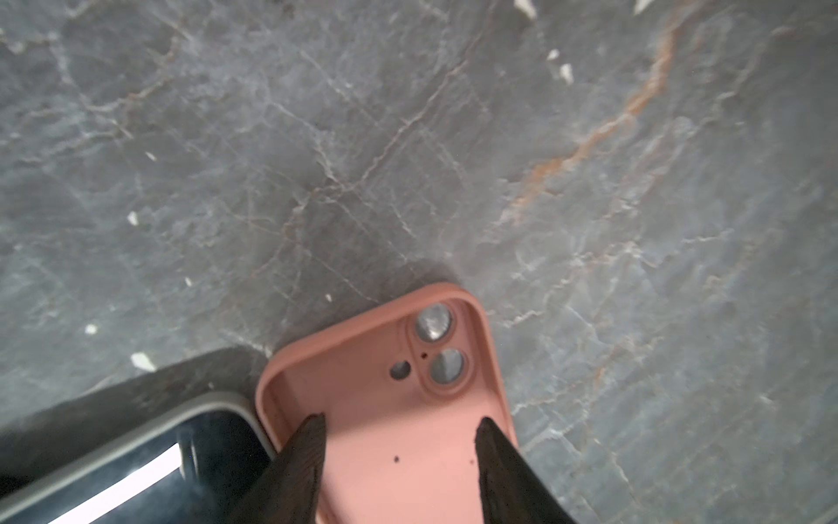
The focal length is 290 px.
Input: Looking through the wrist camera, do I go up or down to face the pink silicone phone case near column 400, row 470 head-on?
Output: Down
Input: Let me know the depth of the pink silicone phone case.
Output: ~11.1 centimetres
